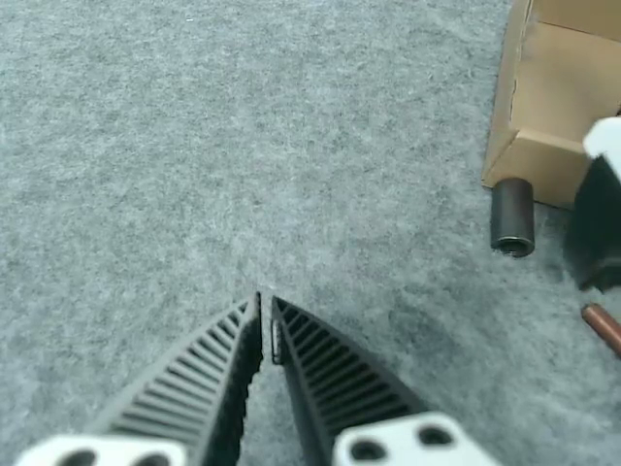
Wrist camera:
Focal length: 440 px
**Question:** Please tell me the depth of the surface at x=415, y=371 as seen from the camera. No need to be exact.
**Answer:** 7 in.

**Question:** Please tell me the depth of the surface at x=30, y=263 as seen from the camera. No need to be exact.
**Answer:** 8 in.

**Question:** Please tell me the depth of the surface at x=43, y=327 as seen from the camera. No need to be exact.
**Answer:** 7 in.

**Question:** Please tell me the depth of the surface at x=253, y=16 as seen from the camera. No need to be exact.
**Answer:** 10 in.

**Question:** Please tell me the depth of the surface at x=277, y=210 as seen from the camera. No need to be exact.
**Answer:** 8 in.

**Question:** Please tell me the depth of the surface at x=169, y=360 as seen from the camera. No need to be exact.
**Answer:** 4 in.

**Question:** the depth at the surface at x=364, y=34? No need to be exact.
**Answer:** 10 in.

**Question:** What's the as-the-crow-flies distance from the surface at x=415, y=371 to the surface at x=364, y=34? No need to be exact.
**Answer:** 8 in.

